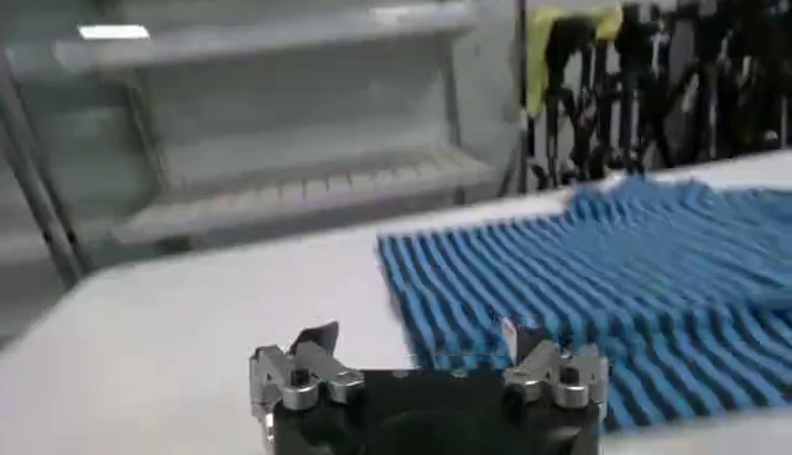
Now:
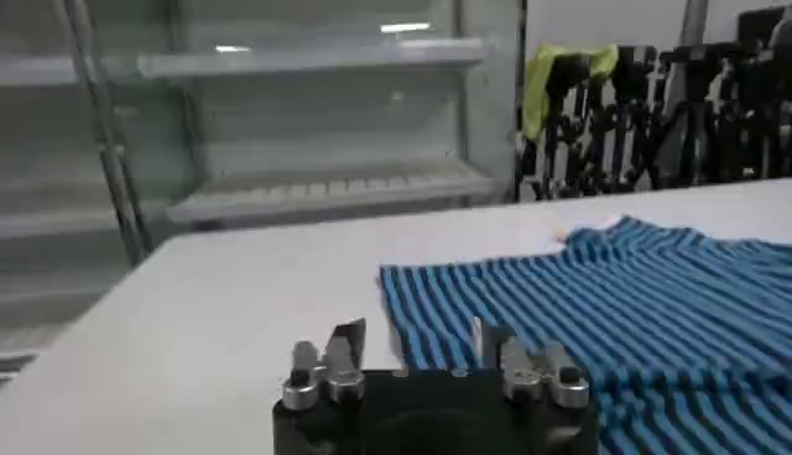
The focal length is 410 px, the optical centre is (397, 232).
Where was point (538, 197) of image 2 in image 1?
[542, 181]
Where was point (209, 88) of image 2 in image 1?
[159, 82]
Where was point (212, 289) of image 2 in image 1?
[136, 361]
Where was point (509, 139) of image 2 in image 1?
[506, 117]
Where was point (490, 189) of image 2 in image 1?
[488, 178]
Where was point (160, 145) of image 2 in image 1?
[100, 152]
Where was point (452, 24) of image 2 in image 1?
out of view
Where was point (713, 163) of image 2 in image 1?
[727, 130]
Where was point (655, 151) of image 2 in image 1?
[663, 121]
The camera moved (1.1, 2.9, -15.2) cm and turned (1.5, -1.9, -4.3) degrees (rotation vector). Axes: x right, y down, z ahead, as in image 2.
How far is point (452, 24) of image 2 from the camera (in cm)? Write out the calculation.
Same point in image 1: out of view, so can't triangulate
Estimated depth ≈ 138.6 cm
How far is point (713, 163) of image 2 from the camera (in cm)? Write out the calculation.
Same point in image 1: (727, 130)
Lens distortion: small
Corrected for the turn = (727, 130) rotated by (-1.5, 1.9, 4.3) degrees = (755, 165)
Shift in x = 755 − 713 = 42 px
Pixels from centre = 755 − 397 = 358 px
Depth = (focal length × move right − pixels from centre × move ahead) / shift = (410 × 1.1 − 358 × (-15.2)) / 42 = (451 − (-5441.6)) / 42 = 5892.6 / 42 = 140.3 cm
